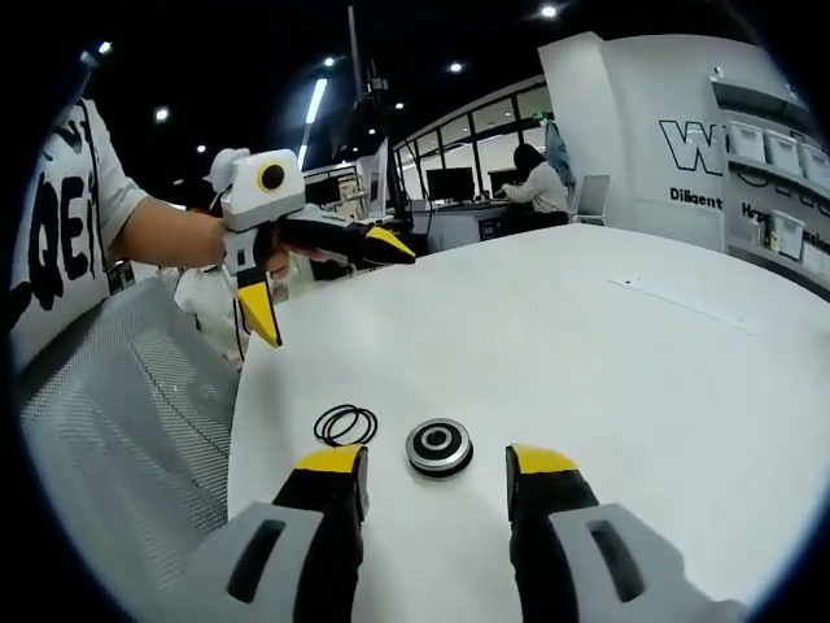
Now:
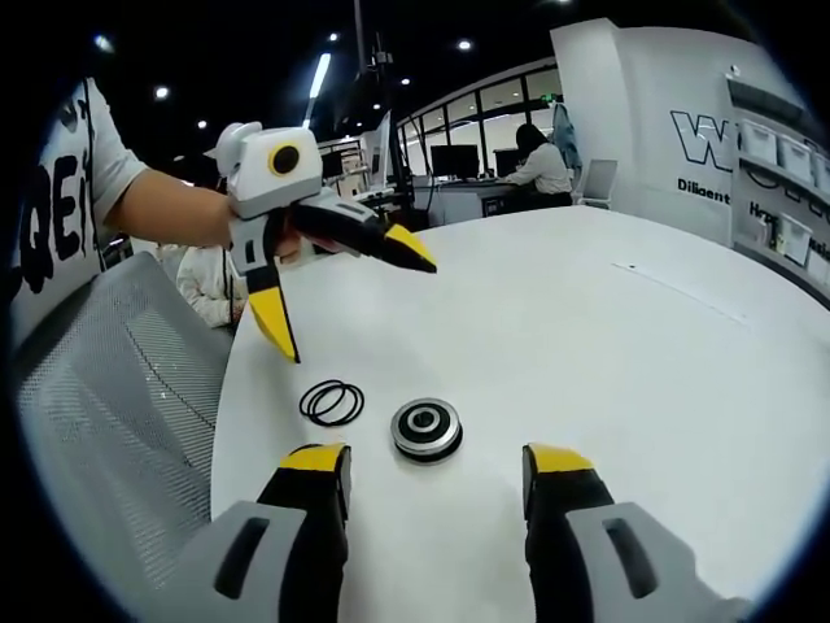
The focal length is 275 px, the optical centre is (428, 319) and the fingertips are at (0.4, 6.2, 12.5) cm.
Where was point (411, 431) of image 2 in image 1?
[425, 449]
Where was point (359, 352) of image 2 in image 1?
[367, 377]
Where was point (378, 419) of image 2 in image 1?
[392, 439]
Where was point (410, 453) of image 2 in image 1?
[424, 469]
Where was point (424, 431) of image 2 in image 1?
[437, 449]
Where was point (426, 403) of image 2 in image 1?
[438, 422]
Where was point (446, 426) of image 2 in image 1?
[458, 444]
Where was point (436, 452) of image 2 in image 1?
[448, 468]
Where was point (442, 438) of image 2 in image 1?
[454, 455]
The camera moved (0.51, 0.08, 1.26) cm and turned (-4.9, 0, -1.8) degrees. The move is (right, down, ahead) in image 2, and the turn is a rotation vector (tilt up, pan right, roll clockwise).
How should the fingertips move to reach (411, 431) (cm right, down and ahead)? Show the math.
In image 1: (425, 449)
Lens distortion: too large to triangulate
Depth ≈ 15.6 cm
Right of the camera ≈ -1.0 cm
Down from the camera ≈ 6.8 cm
From the fingertips = (right, down, depth) − fingertips = (-1.0, 6.8, 15.6) − (0.4, 6.2, 12.5) = (-1.4, 0.6, 3.1) cm
Would closing now pinch that exact spot? no
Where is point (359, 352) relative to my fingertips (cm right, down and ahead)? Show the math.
In image 1: (367, 377)
Lens distortion: small
Without the rotation = (367, 377) rotated by (4.9, 0, 1.8) degrees = (366, 351)
Shift in x = 366 − 359 = 7 px, too small to triangulate
Depth ≈ 26.5 cm
Right of the camera ≈ -6.8 cm
Down from the camera ≈ 3.3 cm
From the fingertips = (right, down, depth) − fingertips = (-6.8, 3.3, 26.5) − (0.4, 6.2, 12.5) = (-7.2, -2.9, 14.0) cm
Would closing now pinch that exact spot? no
